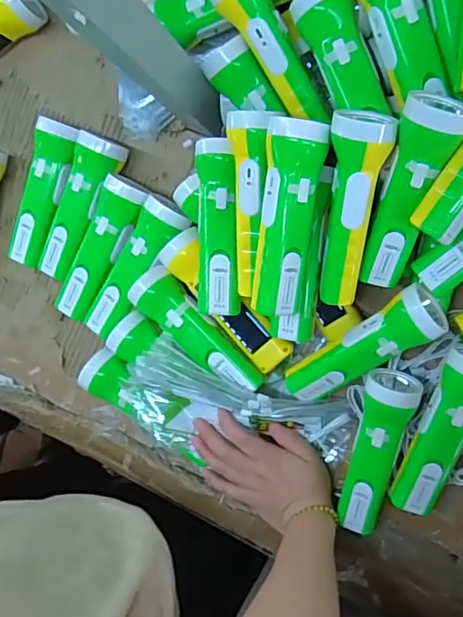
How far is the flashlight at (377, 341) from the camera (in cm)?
49.8
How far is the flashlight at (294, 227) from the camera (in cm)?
45.0
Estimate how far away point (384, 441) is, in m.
0.483
